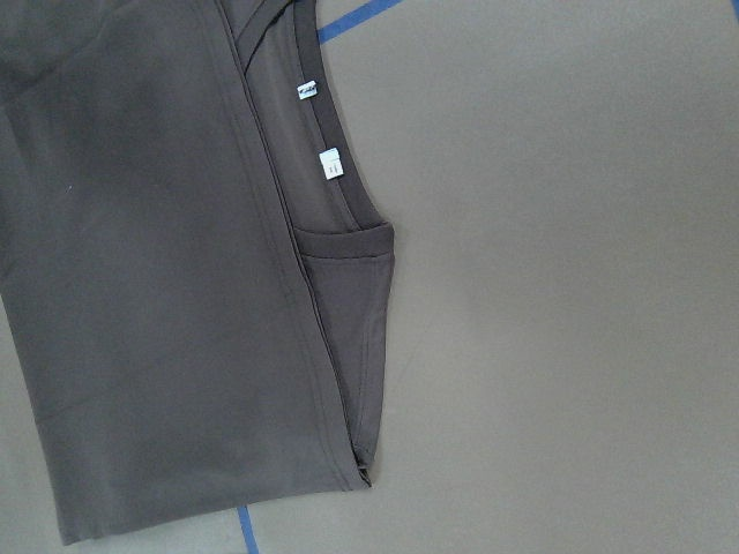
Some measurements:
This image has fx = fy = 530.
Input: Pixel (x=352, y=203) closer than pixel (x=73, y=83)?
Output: Yes.
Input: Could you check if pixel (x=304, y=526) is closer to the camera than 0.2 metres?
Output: No.
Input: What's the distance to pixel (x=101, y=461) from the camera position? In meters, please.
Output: 0.461
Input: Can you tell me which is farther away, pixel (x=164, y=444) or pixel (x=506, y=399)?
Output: pixel (x=164, y=444)
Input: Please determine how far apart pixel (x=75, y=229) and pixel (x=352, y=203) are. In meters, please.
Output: 0.261
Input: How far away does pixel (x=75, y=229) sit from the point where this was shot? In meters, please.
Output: 0.458
